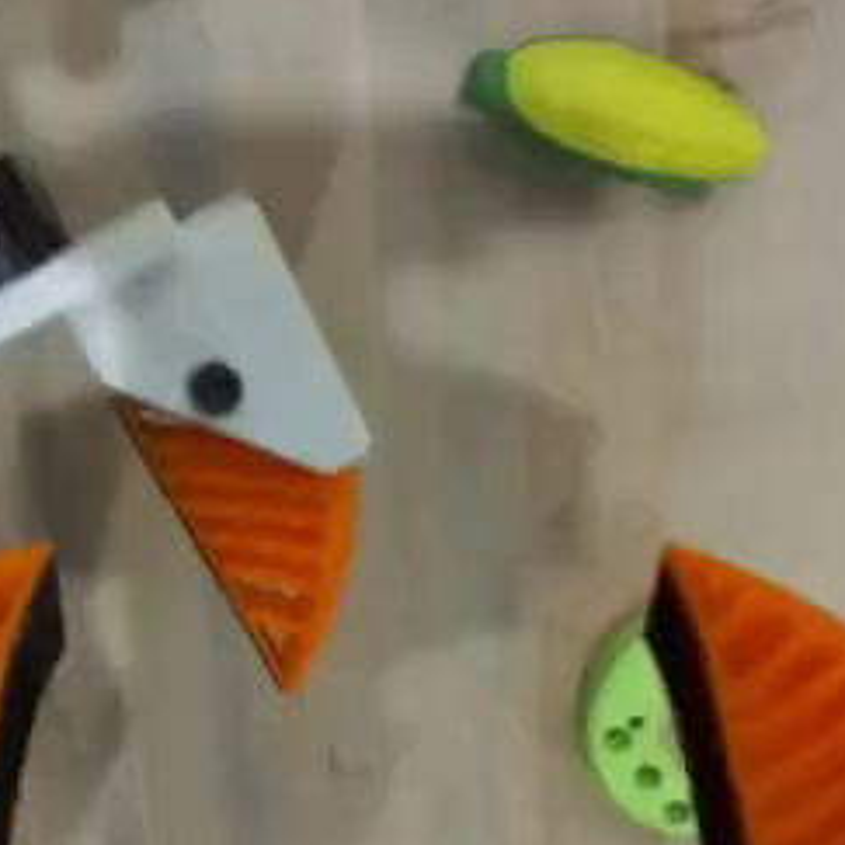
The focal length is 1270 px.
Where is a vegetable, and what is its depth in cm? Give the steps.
Position in the image: (606, 116)
Edges: (485, 51), (755, 162)
Apparent size = sqrt((755 - 485)^2 + (162 - 51)^2) = 292 px
Real size: about 8.8 cm
Distance from the camera = focal length * real size / apparent size = 1270 * 8.8 / 292 = 38.3 cm
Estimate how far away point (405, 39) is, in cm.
38.3
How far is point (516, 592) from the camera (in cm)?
44.3
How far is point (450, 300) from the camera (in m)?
0.410
